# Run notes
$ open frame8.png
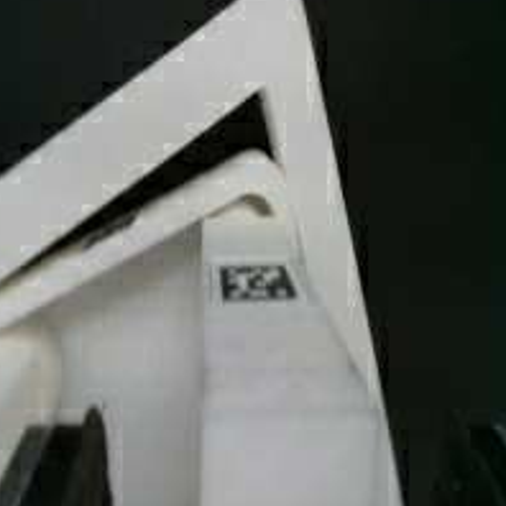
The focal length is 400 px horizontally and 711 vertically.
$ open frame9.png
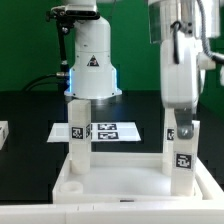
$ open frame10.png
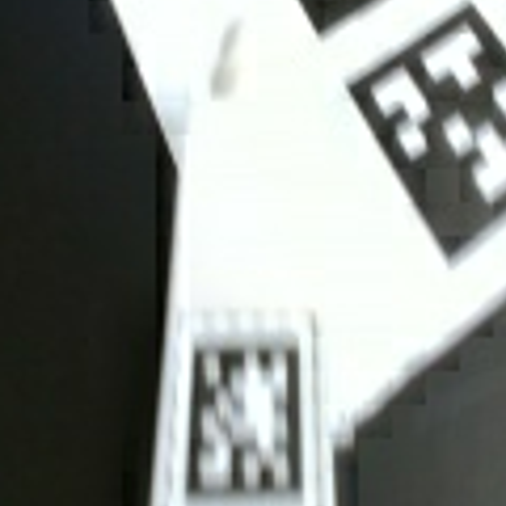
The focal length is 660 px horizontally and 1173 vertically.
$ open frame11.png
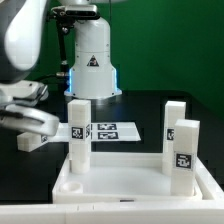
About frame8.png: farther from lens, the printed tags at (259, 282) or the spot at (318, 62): spot at (318, 62)
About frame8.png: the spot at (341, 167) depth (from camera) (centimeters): 19.4
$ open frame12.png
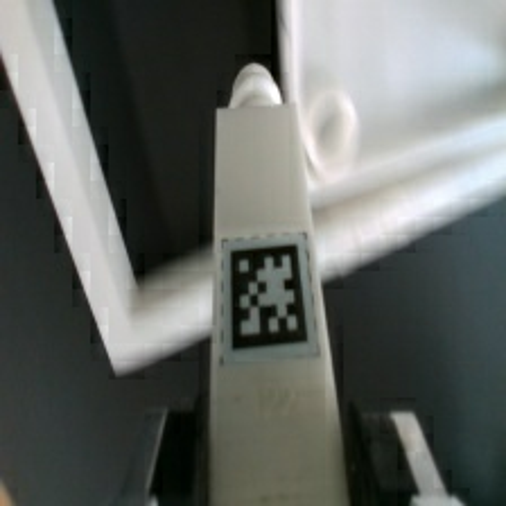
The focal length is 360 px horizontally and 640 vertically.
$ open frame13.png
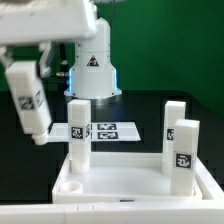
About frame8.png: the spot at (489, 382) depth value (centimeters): 21.9
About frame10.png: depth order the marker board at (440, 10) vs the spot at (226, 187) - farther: marker board at (440, 10)
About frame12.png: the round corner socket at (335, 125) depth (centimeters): 24.9
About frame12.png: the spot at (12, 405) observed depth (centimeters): 30.4
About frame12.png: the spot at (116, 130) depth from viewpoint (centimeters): 24.5
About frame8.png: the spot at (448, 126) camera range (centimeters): 19.8
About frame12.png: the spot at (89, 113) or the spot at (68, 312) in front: spot at (89, 113)
